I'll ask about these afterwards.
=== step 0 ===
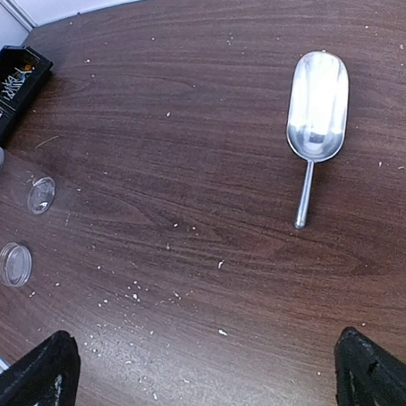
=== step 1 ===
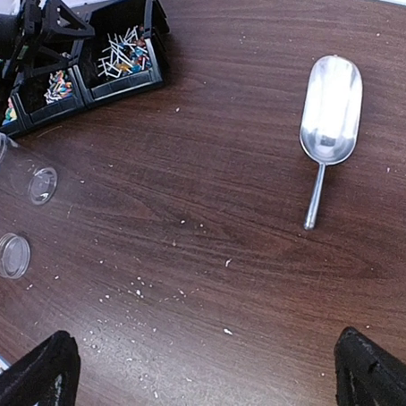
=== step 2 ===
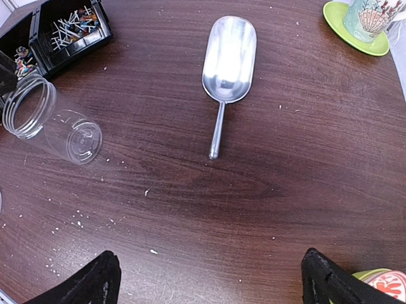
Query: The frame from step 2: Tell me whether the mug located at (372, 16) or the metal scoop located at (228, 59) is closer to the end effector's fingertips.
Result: The metal scoop
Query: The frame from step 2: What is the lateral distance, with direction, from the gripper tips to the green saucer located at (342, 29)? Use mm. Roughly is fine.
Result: Right: 251mm
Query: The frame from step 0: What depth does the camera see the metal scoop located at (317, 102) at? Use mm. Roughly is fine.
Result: Approx. 272mm
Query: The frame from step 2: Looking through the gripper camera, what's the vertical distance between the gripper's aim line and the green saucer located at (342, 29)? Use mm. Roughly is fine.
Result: Up: 173mm
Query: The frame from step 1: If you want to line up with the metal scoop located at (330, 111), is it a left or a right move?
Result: Right
